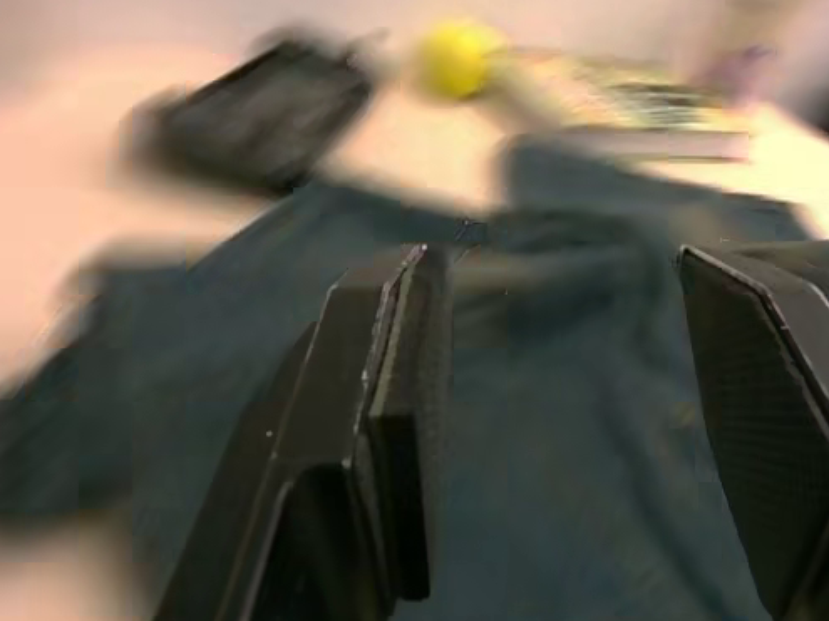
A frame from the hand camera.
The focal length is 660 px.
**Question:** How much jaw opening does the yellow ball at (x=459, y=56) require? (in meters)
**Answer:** I'd put it at 0.068 meters.

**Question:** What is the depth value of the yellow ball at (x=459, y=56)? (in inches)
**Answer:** It's about 22.2 inches away.

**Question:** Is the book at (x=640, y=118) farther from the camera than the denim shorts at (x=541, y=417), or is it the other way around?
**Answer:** The book is further away.

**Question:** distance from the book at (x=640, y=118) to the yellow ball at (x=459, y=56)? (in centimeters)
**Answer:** That's roughly 16.8 centimeters.

